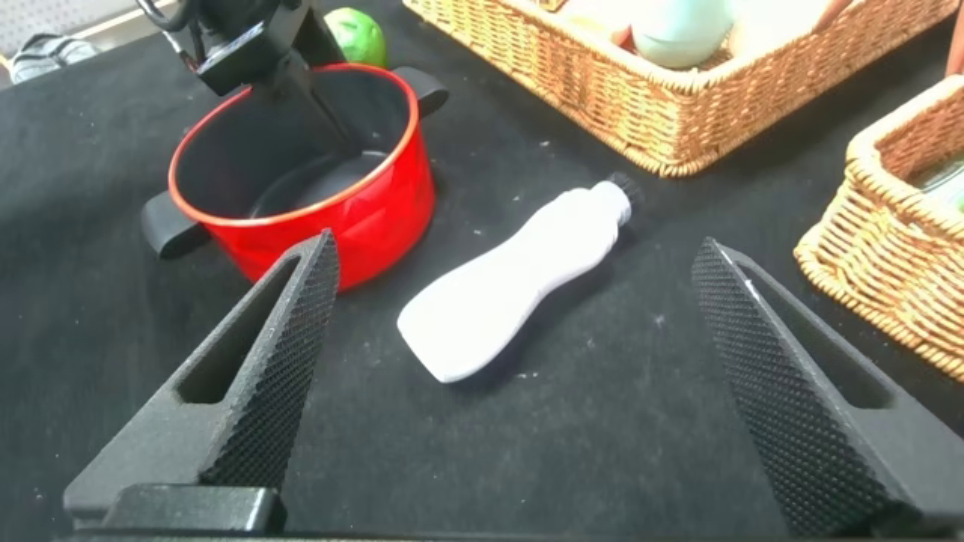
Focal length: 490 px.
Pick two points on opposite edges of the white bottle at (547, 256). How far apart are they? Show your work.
Real size ≈ 14.0 cm
Opposite edges: (417, 354), (627, 197)
Size in pixels = √((627 - 417)² + (354 - 197)²) = 262 px
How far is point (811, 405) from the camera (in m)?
0.08
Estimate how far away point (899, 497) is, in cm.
6.5
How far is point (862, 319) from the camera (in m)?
0.23
